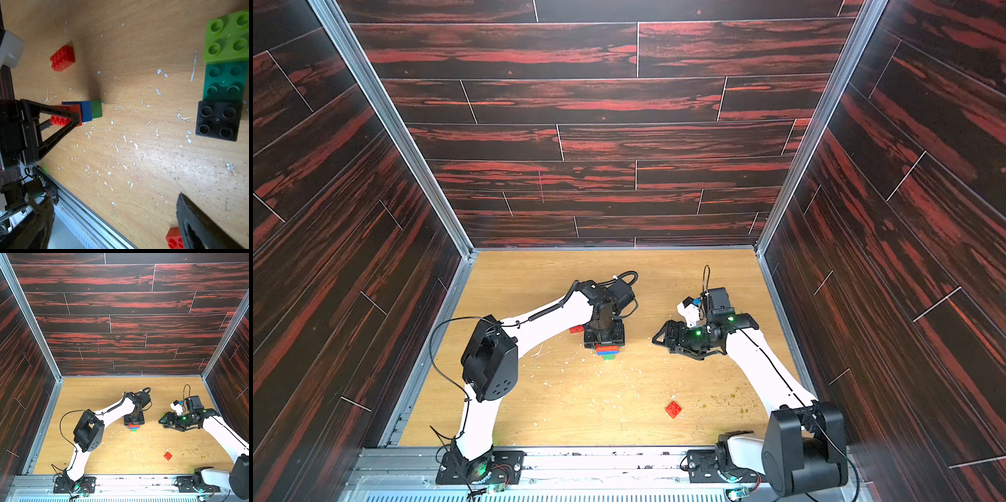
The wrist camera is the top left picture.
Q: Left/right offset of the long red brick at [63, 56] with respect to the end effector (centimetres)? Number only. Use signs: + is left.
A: 10.7
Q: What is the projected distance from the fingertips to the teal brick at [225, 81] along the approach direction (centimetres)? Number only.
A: 7.0
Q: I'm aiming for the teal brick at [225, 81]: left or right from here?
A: right
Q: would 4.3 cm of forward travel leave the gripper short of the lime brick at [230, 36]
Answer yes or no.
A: Yes
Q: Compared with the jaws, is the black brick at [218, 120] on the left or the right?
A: right
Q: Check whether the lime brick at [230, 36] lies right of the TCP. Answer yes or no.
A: Yes
